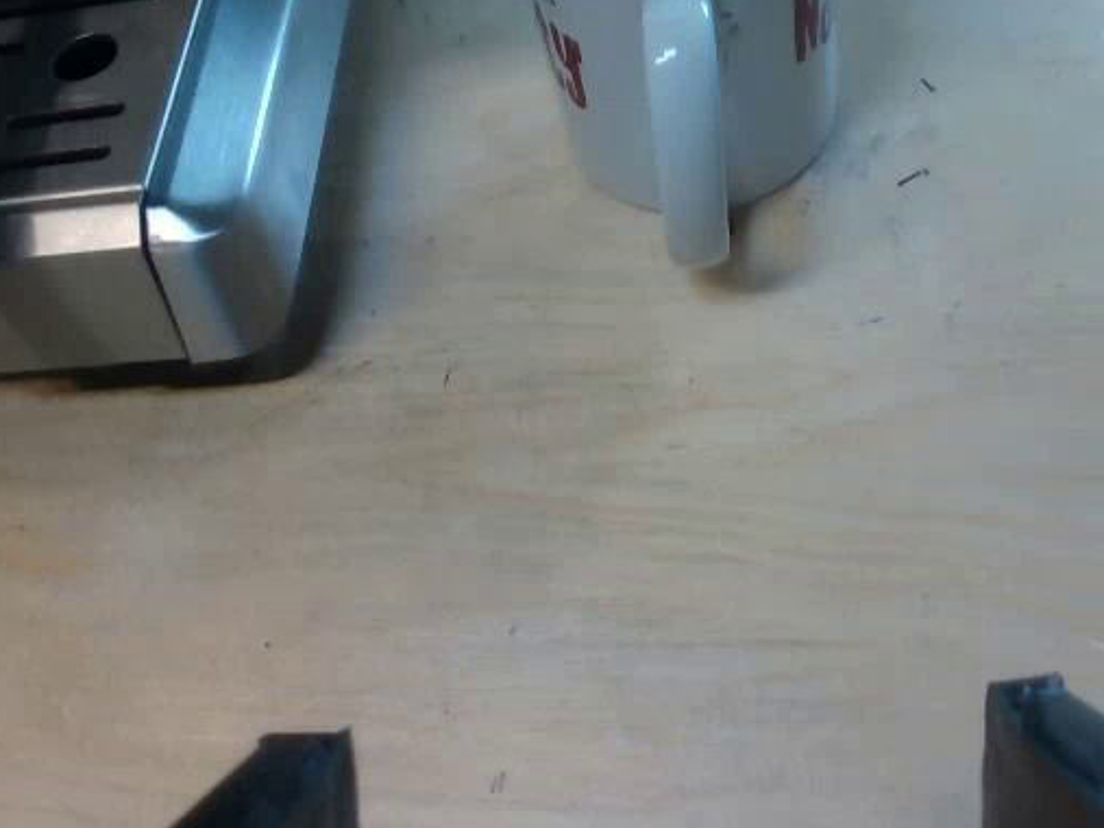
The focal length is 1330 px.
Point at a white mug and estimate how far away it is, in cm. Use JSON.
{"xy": [682, 66], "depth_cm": 30.2}
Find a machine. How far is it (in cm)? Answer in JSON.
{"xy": [225, 153], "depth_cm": 34.2}
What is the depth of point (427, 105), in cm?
42.1
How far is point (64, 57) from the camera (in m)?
0.367
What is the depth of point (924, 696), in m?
0.294
